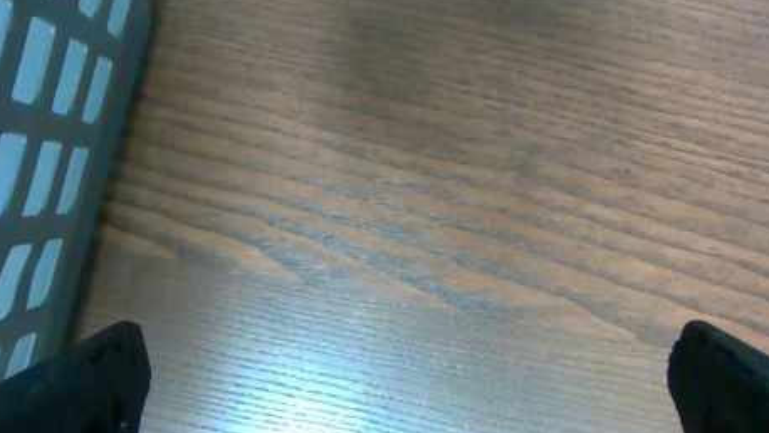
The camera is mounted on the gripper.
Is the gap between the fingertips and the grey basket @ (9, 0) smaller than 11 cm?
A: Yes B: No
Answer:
B
